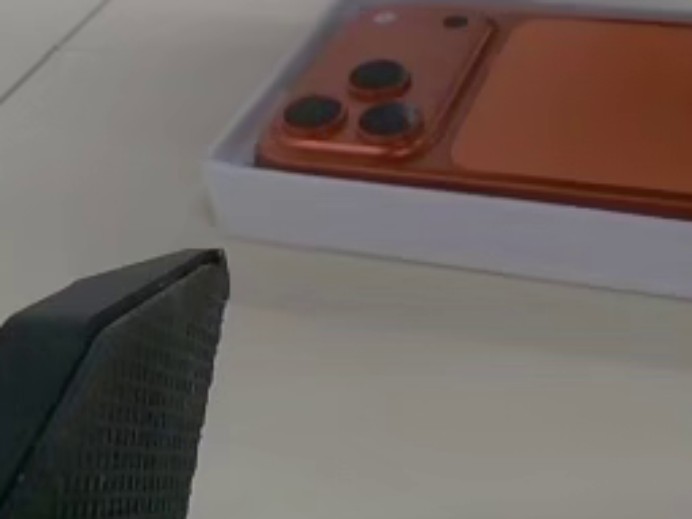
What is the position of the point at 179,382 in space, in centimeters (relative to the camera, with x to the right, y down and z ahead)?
(-1.4, 1.0, 9.4)

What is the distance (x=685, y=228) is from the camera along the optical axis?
210mm

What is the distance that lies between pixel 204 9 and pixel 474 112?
147 mm

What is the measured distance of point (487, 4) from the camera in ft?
0.933

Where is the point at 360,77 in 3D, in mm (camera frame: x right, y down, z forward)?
(4, -44, 256)

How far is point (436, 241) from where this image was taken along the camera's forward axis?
0.240 m

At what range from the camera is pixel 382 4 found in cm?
28.9

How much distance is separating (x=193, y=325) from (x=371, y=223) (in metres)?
0.146

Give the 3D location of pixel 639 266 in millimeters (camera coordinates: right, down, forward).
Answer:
(62, 2, 222)

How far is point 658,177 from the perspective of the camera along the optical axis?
21.7cm

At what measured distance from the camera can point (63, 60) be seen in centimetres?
34.6

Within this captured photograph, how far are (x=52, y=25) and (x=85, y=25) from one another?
12 millimetres

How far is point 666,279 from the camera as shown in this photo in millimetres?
221

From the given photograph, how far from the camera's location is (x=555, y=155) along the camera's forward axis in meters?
0.227

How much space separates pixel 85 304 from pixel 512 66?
0.192 meters

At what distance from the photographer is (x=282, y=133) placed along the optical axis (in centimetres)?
24.8

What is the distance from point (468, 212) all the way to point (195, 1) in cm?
17.5
